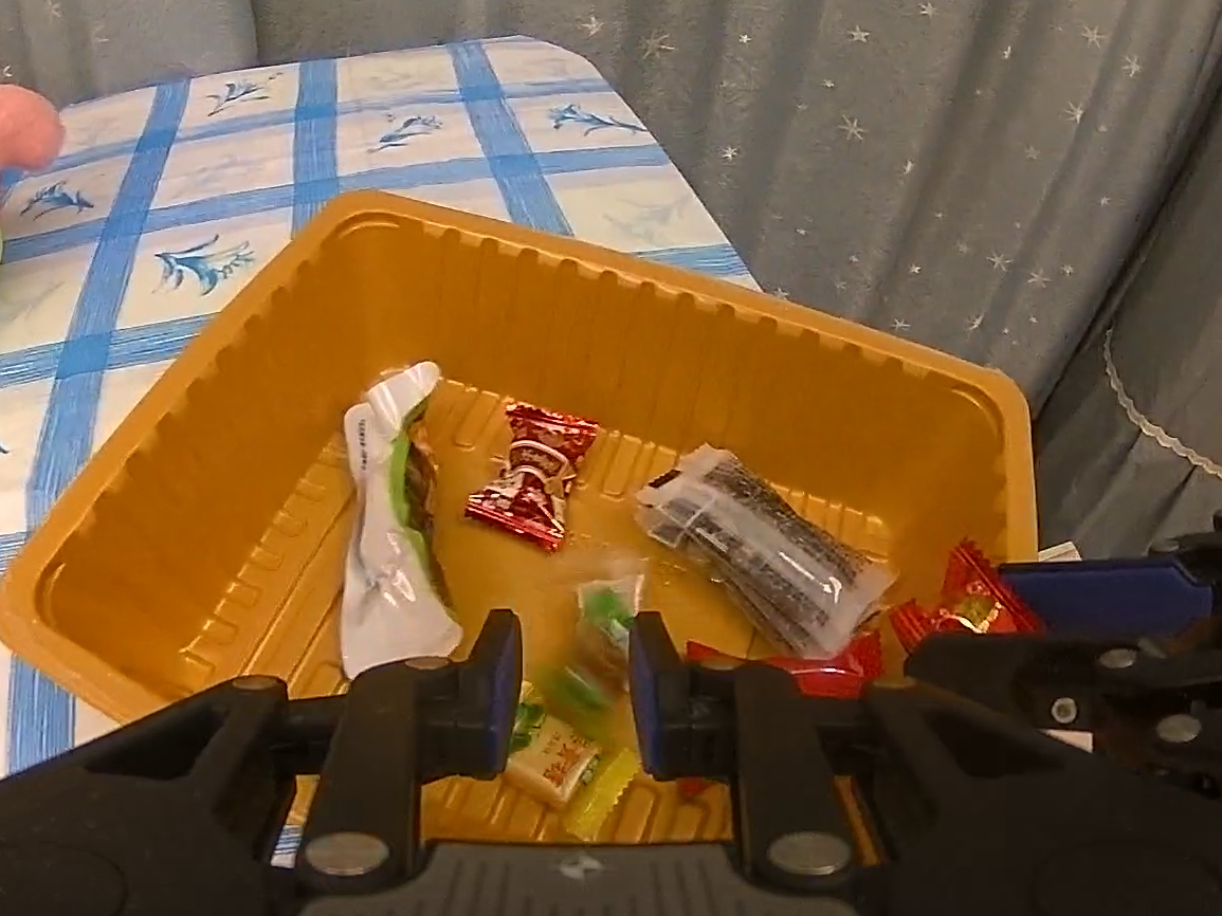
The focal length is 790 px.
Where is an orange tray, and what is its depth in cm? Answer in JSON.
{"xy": [185, 566], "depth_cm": 22.8}
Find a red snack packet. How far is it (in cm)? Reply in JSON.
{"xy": [526, 498], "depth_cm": 26.7}
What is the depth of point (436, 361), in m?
0.314
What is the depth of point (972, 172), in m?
0.948
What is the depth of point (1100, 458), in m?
1.006
